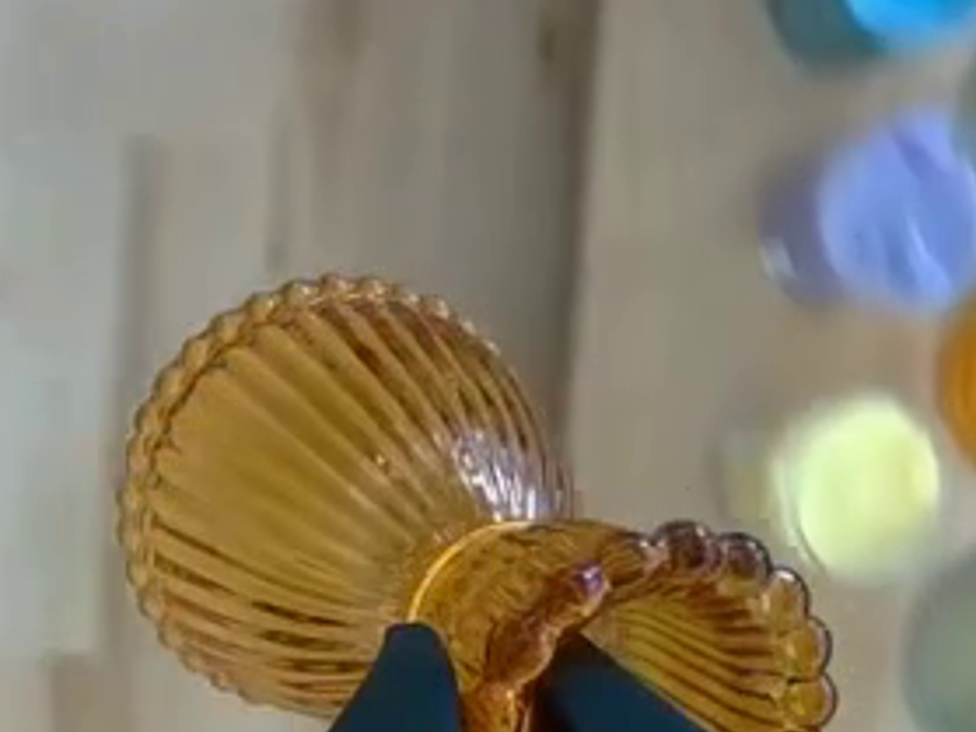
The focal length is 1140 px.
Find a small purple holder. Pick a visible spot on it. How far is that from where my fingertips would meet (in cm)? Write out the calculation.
Where the fingertips would meet: pixel (508, 696), depth ~ 10.9 cm
Small purple holder: pixel (876, 218), depth ~ 30.4 cm
Ahead = object depth - fingertip depth = 30.4 - 10.9 = 19.5 cm
Right of the fingertips ~ 11.8 cm
Down from the fingertips ~ -9.4 cm
Total distance = sqrt(ahead**2 + right**2 + down**2) = sqrt(19.5**2 + 11.8**2 + (-9.4)**2) = 24.7 cm
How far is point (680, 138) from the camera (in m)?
0.330
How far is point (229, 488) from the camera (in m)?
0.147
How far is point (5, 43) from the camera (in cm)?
33.0
